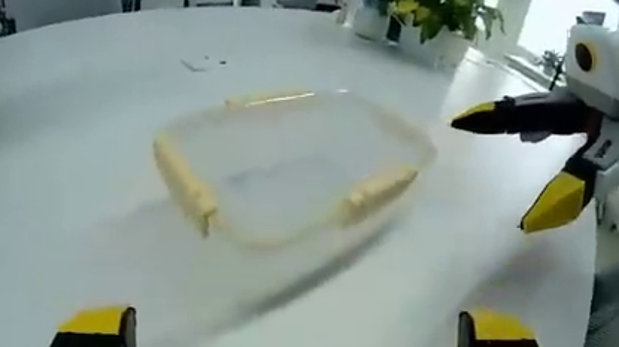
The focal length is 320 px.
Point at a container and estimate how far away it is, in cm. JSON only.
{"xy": [284, 182], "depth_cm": 27.0}
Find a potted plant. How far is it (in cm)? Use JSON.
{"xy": [443, 14], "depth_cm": 68.3}
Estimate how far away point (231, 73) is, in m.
0.454
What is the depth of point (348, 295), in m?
0.189
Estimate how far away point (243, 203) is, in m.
0.239
